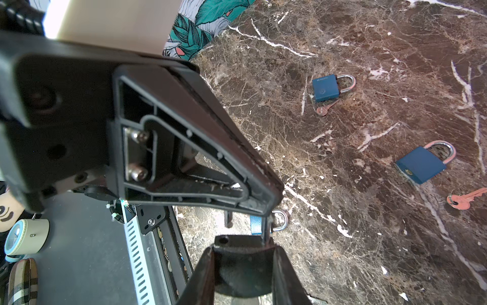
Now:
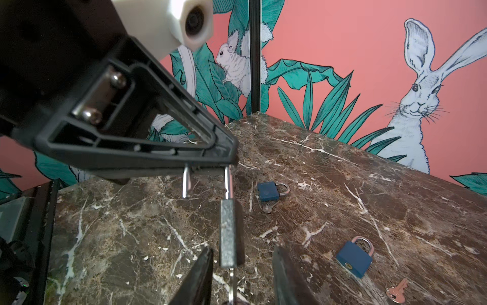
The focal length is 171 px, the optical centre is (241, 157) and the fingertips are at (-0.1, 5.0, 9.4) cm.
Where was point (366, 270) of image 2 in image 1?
[432, 176]
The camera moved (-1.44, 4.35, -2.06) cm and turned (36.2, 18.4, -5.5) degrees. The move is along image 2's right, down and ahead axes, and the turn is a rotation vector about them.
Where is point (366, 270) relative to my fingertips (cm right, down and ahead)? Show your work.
Same point in image 1: (432, 176)
Lens distortion: small, but non-square pixels can throw off triangulation
Estimated depth ≈ 24.6 cm
Right of the camera ≈ 18.1 cm
Down from the camera ≈ 15.1 cm
From the fingertips = (right, down, depth) − fingertips = (18.1, 15.1, 24.6) − (-0.1, 5.0, 9.4) = (18.2, 10.1, 15.2) cm
If I closed now, would that point be between the fingertips? no
